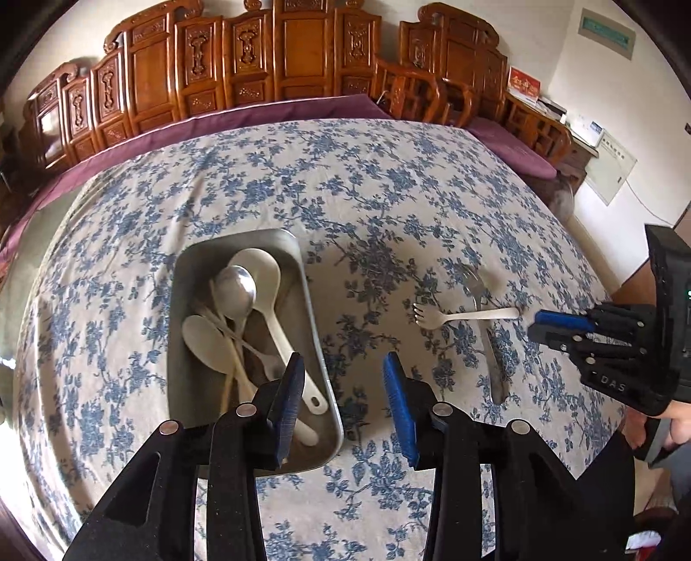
* **camera-to-metal fork seen at (475,282) distance:** 30.2 centimetres
* **camera-to-floral tablecloth seen at (389,181) distance:** 40.0 centimetres
* **camera-to-white fork seen at (464,316) distance:** 27.0 centimetres
* **camera-to-metal spoon seen at (236,290) distance:** 23.4 centimetres
* **camera-to-point at (209,445) distance:** 6.7 centimetres
* **camera-to-point at (118,311) distance:** 23.4 centimetres
